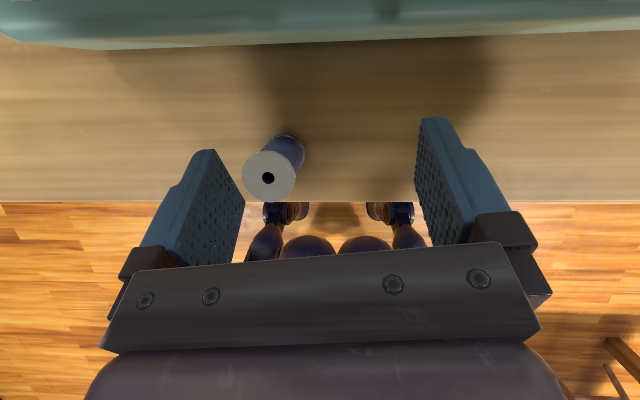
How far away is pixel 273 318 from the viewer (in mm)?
61

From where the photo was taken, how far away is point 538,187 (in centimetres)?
21.9

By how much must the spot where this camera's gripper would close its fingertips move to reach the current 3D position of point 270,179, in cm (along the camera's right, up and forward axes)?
(-3.2, -0.3, 4.8)

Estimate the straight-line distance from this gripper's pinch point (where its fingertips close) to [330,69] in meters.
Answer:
0.098

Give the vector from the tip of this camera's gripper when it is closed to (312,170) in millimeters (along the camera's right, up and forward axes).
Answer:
(-6, 8, 94)

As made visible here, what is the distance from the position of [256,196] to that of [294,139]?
6.1 centimetres

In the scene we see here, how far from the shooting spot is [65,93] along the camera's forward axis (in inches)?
8.30

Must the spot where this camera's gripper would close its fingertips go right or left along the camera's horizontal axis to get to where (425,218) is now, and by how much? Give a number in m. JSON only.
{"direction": "right", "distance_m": 0.046}

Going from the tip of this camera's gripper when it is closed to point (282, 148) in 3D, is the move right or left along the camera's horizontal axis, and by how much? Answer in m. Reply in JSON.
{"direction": "left", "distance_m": 0.025}

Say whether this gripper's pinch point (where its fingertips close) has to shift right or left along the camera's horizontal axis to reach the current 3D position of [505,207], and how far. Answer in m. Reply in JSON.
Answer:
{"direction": "right", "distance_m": 0.051}

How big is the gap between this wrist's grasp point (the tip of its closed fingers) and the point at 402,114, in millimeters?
105

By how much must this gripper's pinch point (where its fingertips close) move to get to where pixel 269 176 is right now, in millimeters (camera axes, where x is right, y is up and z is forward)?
(-33, 0, 51)

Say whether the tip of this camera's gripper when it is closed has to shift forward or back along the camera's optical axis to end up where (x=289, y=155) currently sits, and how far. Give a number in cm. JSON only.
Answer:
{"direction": "forward", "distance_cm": 4.8}

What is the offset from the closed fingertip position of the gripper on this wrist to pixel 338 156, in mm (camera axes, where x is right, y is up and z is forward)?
(15, 18, 88)

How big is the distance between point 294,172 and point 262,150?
0.026 m

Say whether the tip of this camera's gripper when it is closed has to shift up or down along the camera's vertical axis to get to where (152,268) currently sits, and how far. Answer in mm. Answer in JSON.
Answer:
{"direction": "down", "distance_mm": 37}

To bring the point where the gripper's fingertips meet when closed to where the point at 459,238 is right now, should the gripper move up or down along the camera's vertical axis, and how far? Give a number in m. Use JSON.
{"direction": "down", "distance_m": 0.027}

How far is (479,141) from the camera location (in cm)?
20.7

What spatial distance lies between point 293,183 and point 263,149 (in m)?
0.031

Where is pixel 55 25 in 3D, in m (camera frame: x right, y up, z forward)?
(-0.126, 0.083, 0.131)
